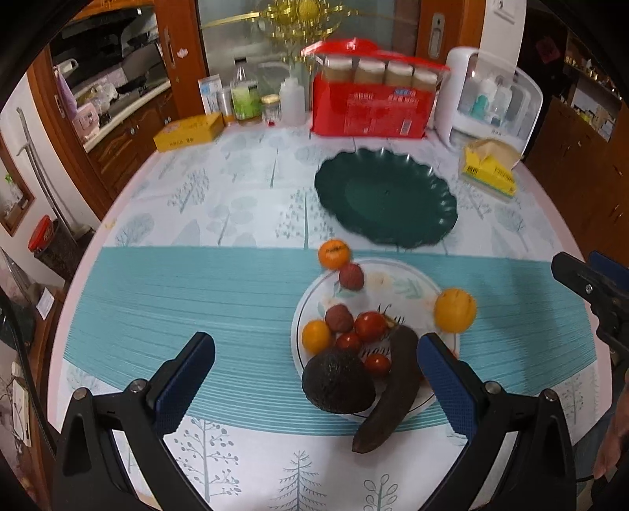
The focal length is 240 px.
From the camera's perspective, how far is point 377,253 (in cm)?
32.1

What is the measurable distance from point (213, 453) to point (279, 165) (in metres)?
0.47

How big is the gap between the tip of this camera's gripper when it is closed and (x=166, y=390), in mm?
83

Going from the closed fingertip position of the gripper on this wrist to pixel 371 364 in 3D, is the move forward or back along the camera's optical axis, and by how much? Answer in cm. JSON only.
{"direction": "forward", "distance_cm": 9.0}

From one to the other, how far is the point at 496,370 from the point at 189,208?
0.53 meters

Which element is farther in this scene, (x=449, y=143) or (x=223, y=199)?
(x=449, y=143)

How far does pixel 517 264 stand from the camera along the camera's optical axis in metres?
0.31

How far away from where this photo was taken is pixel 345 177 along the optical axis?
0.40 m

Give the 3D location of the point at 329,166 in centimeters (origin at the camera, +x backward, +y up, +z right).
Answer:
(-39.5, 17.4, 2.8)

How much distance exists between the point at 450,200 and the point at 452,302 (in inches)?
8.33

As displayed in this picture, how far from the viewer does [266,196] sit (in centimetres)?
38.5

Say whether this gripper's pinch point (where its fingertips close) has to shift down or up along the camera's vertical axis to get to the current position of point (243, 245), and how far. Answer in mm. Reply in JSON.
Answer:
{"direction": "up", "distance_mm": 64}

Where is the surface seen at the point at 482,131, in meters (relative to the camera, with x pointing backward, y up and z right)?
(-0.397, 0.319, 0.398)

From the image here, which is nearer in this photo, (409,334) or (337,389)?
(337,389)

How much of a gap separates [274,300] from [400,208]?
0.791 ft

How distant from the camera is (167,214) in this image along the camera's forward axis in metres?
0.37

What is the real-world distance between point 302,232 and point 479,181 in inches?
15.56

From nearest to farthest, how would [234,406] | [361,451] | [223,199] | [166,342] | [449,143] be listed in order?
[361,451] < [234,406] < [166,342] < [223,199] < [449,143]

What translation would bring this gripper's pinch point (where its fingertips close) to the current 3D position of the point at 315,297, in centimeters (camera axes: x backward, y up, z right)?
(-15.6, -0.2, 0.3)

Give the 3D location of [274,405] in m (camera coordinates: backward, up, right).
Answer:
(-0.219, -0.143, -0.040)

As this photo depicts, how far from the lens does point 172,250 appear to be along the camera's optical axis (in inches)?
12.88

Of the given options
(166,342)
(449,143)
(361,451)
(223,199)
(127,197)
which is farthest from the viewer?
(449,143)

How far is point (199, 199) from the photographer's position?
0.39 meters

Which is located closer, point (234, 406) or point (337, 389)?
point (337, 389)

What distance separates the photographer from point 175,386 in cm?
7.0

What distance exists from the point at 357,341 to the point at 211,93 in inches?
28.10

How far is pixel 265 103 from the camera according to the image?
0.52 m
